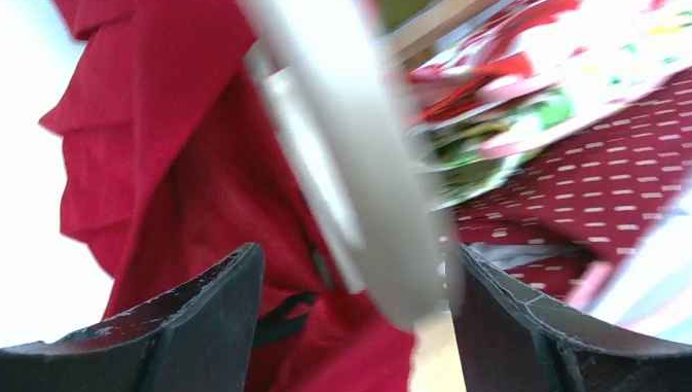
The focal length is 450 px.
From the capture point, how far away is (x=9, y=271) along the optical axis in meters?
0.373

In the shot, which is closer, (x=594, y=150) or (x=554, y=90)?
(x=554, y=90)

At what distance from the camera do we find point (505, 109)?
0.197 m

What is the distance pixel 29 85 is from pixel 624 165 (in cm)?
46.4

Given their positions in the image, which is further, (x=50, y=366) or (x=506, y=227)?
(x=506, y=227)

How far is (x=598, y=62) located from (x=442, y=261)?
0.462ft

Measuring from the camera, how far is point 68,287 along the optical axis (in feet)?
1.282

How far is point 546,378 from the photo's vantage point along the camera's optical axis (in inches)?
2.63

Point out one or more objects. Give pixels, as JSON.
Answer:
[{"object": "pale hanger", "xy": [340, 148]}]

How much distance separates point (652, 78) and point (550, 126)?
91 millimetres

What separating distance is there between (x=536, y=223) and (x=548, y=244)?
1.2 centimetres

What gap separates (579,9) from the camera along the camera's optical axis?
0.659ft

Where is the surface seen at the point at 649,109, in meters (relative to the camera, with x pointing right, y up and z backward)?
(0.174, 0.049, -0.248)

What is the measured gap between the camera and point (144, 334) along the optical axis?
0.240 feet

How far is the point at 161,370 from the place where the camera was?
70 millimetres

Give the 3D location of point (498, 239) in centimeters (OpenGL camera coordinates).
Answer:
(8.0, -2.3, -23.1)

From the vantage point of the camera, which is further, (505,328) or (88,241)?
(88,241)

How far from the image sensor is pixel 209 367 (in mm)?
92
